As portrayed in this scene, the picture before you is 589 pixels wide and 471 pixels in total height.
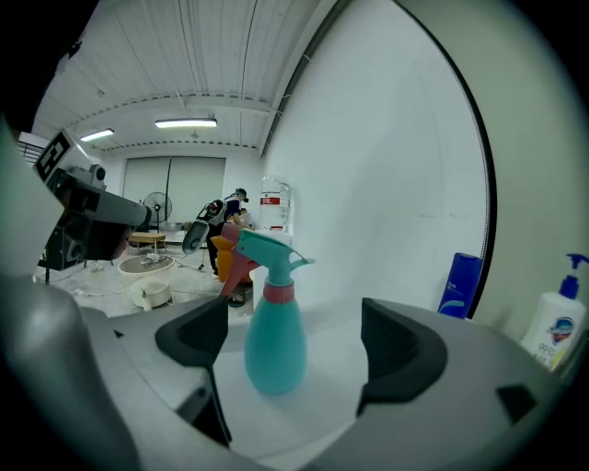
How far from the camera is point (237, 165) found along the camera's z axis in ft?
11.875

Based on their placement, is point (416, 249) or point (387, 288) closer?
point (416, 249)

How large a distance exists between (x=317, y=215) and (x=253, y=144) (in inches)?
150.58

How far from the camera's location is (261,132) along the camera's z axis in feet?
9.164

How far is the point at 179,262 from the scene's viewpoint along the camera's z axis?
2137mm

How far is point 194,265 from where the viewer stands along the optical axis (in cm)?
216.5

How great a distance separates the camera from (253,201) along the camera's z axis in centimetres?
385.4

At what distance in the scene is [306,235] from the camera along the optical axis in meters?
0.872

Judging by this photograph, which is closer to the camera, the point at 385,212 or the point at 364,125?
the point at 385,212

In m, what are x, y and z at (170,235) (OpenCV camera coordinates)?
(-3.513, 0.093, 3.109)

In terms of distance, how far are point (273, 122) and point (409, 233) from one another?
306.6cm

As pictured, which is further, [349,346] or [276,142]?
[276,142]

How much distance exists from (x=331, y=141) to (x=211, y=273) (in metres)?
2.304

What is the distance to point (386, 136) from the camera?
34.0 cm

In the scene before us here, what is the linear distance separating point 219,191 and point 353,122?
13.223 feet

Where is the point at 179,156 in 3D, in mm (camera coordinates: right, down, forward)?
(-3397, -2192, 3055)

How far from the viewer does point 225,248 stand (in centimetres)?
143.3

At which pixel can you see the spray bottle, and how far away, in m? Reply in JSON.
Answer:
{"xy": [273, 342], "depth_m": 0.125}
